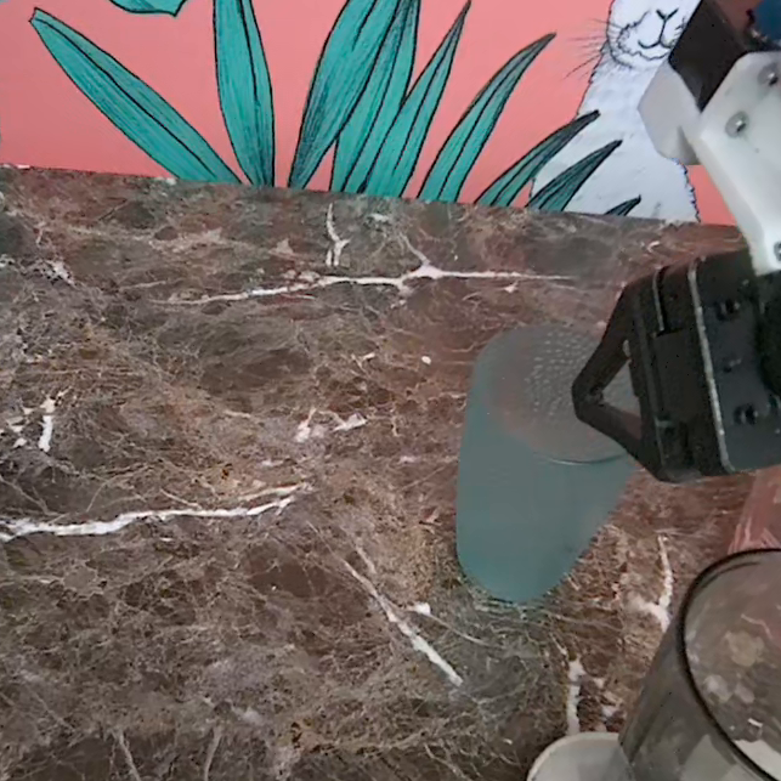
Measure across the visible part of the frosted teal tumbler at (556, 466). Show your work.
True span ≈ 7.1 cm
Edge pixels: (461, 455), (629, 476)
Span in the image = √((629 − 461)² + (476 − 455)²) = 169 px
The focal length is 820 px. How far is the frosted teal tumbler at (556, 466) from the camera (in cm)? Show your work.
Distance from the camera = focal length × true span / span in the image = 820 × 7.1 / 169 = 34.4 cm
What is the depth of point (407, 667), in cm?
39.5
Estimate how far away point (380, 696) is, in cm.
38.5
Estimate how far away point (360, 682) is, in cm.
39.0
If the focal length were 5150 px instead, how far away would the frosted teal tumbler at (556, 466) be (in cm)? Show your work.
Distance from the camera = focal length × true span / span in the image = 5150 × 7.1 / 169 = 216.4 cm
